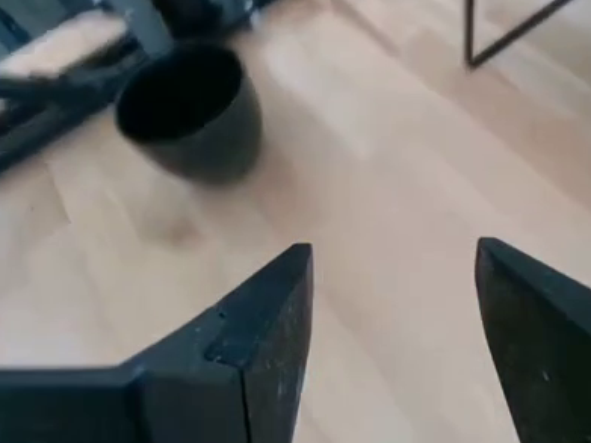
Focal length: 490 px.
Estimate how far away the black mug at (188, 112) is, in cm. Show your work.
Real span ≈ 11.6 cm
Opposite edges: (160, 57), (223, 182)
Span in the image = √((223 - 160)² + (182 - 57)²) = 140 px
Depth = focal length × real span / span in the image = 490 × 11.6 / 140 = 40.6 cm
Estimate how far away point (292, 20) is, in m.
0.529
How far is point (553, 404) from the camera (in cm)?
7.4
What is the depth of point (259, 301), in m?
0.075
